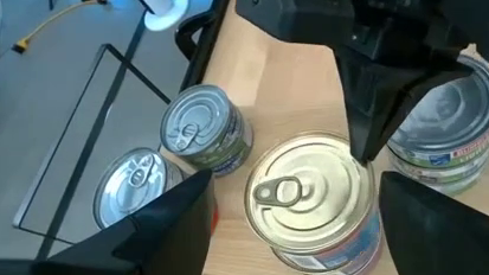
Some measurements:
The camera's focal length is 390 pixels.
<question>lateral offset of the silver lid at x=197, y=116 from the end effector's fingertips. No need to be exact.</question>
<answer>0.08m to the left to line up with the silver lid at x=197, y=116.</answer>
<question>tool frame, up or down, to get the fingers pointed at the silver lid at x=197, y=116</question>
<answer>In the tool frame, pointing straight at the silver lid at x=197, y=116 requires the gripper to move down.</answer>
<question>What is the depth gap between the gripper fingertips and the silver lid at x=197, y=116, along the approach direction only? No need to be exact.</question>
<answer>0.29m from the fingertips.</answer>
